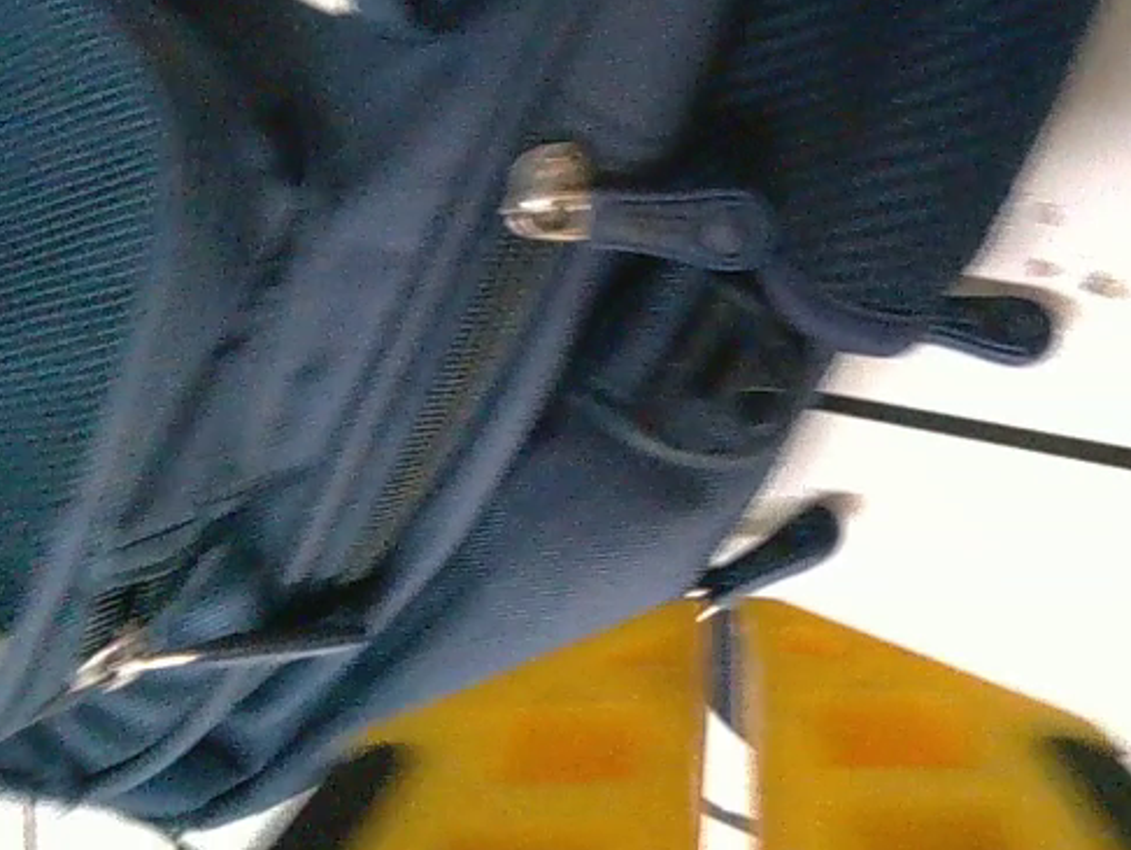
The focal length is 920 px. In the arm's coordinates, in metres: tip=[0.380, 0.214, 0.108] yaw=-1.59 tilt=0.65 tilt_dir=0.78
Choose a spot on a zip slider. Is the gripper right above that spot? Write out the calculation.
Zip slider: at (552, 189)
Going straight down, the gripper lands at: (957, 472)
Gap right in the image ≈ -0.036 m
Gap up in the image ≈ 0.050 m
Image right, in the arm's axes = (cos(yaw), sin(yaw)) = (cos(-1.59), sin(-1.59)) = (-0.019, -1.000)
Image up, in the arm's axes = (-sin(yaw), cos(yaw)) = (1.000, -0.019)
Move = gap right × image right + gap up × image up = -0.036 × (-0.019, -1.000) + 0.050 × (1.000, -0.019) = (0.051, 0.035) m
Target = tip + move = (0.380, 0.214) + (0.051, 0.035) = (0.431, 0.249) m
Length of the move = √(0.051² + 0.035²) = 0.062 m
Lined up (within 0.02 m)? 0.062 ≥ 0.02, so no
